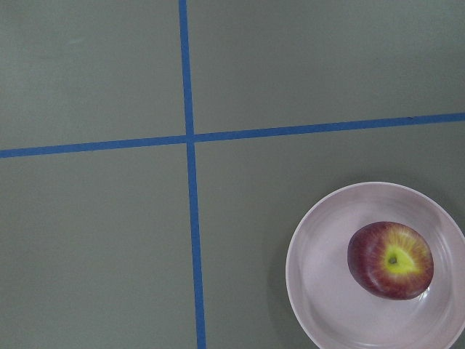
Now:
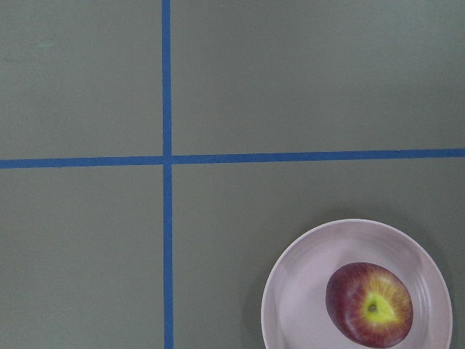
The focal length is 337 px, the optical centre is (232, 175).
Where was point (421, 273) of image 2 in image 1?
[441, 232]
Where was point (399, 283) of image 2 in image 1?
[418, 236]
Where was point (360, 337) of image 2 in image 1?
[382, 288]
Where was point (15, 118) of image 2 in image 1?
[51, 109]
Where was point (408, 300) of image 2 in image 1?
[428, 251]
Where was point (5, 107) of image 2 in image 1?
[41, 100]
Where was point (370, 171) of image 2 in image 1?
[385, 138]
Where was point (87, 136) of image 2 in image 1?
[116, 121]
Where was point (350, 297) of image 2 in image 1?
[370, 250]
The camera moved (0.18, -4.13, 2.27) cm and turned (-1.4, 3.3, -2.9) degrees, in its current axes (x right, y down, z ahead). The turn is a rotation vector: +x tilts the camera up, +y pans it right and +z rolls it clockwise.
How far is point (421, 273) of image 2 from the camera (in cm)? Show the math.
Same point in image 1: (441, 232)
Lens distortion: small
Without the rotation = (441, 232) rotated by (1.4, -3.3, 2.9) degrees = (411, 231)
Disparity in y = 231 − 273 = -42 px
Pixels from centre = 231 − 175 = 56 px
Depth = (focal length × move down − pixels from centre × move ahead) ÷ disparity = (337 × (-4.13) − 56 × 2.27) ÷ (-42) = (-1391.81 − 127.12) ÷ (-42) = -1518.93 ÷ (-42) = 36.2 cm
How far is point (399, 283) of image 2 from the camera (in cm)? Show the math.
Same point in image 1: (418, 236)
Lens distortion: small
Without the rotation = (418, 236) rotated by (1.4, -3.3, 2.9) degrees = (390, 234)
Disparity in y = 234 − 283 = -49 px
Pixels from centre = 234 − 175 = 59 px
Depth = (focal length × move down − pixels from centre × move ahead) ÷ disparity = (337 × (-4.13) − 59 × 2.27) ÷ (-49) = (-1391.81 − 133.93) ÷ (-49) = -1525.74 ÷ (-49) = 31.1 cm
